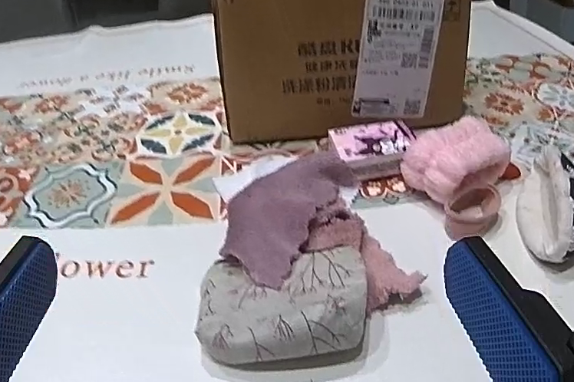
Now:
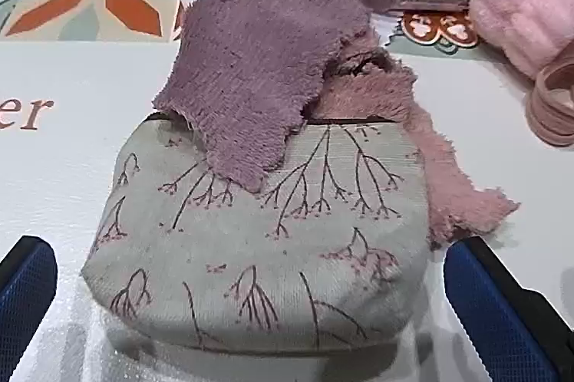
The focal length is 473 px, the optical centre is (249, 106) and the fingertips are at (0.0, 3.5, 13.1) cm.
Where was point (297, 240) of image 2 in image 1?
[300, 302]
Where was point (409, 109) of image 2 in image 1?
[362, 239]
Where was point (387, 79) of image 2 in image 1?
[345, 224]
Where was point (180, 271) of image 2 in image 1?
[245, 323]
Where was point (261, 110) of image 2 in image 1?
[276, 249]
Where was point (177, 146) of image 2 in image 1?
[234, 274]
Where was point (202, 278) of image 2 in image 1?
[256, 323]
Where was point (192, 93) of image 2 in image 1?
[239, 245]
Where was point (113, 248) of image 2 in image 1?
[209, 318]
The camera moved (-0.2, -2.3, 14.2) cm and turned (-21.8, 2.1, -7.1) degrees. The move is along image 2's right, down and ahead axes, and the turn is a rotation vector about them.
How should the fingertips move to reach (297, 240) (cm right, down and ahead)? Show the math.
In image 1: (300, 302)
Lens distortion: too large to triangulate
Depth ≈ 11.9 cm
Right of the camera = (x − centre x) × depth / focal length = (297 − 249) × 11.9 / 473 = 1.2 cm
Down from the camera = (y − centre y) × depth / focal length = (240 − 106) × 11.9 / 473 = 3.4 cm
Offset = (right, down, depth) − fingertips = (1.2, 3.4, 11.9) − (0.0, 3.5, 13.1) = (1.2, -0.1, -1.2) cm
Between the fingers? yes
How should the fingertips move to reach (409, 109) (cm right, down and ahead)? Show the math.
In image 1: (362, 239)
Lens distortion: small
Without the rotation = (362, 239) rotated by (21.8, -2.1, 7.1) degrees = (334, 67)
Disparity in x = 334 − 409 = -75 px
Pixels from centre = 334 − 249 = 85 px
Depth = (focal length × move right − pixels from centre × move ahead) / disparity = (473 × (-0.2) − 85 × 14.2) / (-75) = (-94.6 − 1207) / (-75) = -1301.6 / (-75) = 17.4 cm
Right of the camera ≈ 6.1 cm
Down from the camera ≈ 0.1 cm
Offset = (right, down, depth) − fingertips = (6.1, 0.1, 17.4) − (0.0, 3.5, 13.1) = (6.1, -3.4, 4.3) cm
Between the fingers? no
